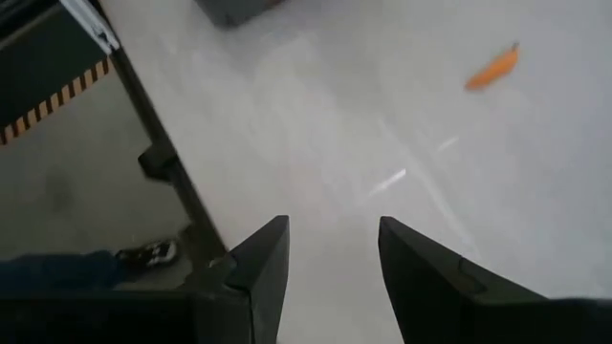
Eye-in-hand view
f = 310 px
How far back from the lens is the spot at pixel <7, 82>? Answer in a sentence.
The depth of the spot at pixel <7, 82> is 409 mm.

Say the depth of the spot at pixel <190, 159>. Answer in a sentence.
In this image, the depth of the spot at pixel <190, 159> is roughly 320 mm.

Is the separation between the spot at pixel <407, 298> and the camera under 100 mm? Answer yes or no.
yes

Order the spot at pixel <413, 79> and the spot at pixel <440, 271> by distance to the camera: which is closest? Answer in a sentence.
Of the spot at pixel <413, 79> and the spot at pixel <440, 271>, the lower depth value goes to the spot at pixel <440, 271>.

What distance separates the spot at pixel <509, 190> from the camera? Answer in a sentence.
The spot at pixel <509, 190> is at a depth of 273 mm.

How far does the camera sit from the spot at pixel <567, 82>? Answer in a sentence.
The spot at pixel <567, 82> is at a depth of 286 mm.

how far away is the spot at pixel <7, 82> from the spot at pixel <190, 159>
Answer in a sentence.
A straight line from the spot at pixel <190, 159> to the spot at pixel <7, 82> would be 310 mm long.

